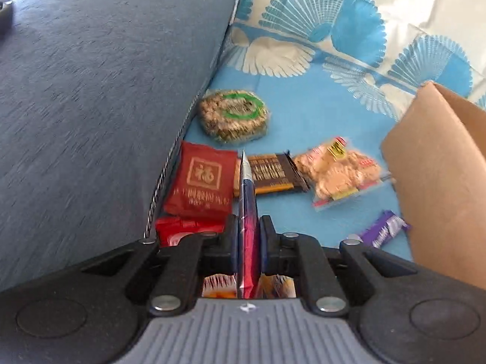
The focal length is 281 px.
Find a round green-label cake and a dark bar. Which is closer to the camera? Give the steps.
Round green-label cake: pixel (234, 114), depth ≈ 31.8 cm
Dark bar: pixel (271, 173), depth ≈ 27.6 cm
Depths: 27.6 < 31.8
Closer to the camera: dark bar
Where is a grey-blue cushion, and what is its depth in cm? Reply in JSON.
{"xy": [88, 83], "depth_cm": 10.5}
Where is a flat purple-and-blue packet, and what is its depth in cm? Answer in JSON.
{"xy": [248, 203], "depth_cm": 13.6}
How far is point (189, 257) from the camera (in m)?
0.083
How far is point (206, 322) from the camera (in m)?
0.053
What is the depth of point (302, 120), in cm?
38.2
